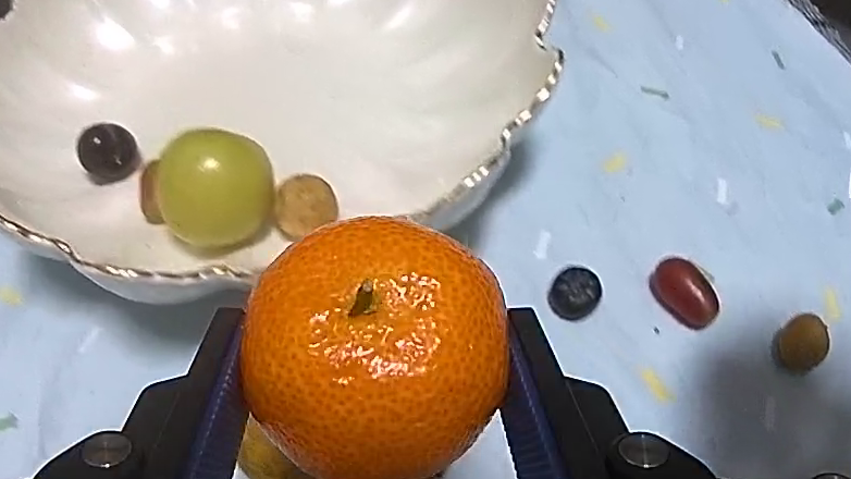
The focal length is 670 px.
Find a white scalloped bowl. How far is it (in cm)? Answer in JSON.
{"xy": [371, 36], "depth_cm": 36.6}
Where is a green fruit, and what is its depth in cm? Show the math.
Pixel: (214, 177)
Endpoints: (214, 129), (214, 249)
Span in the image = 249 − 129 = 120 px
Real span ≈ 4.7 cm
Distance from the camera = focal length × real span / span in the image = 670 × 4.7 / 120 = 26.2 cm
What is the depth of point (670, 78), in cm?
34.0
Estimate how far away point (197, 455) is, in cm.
7.6
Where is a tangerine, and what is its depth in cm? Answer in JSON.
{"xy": [378, 326], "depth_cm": 9.4}
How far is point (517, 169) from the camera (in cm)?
30.5
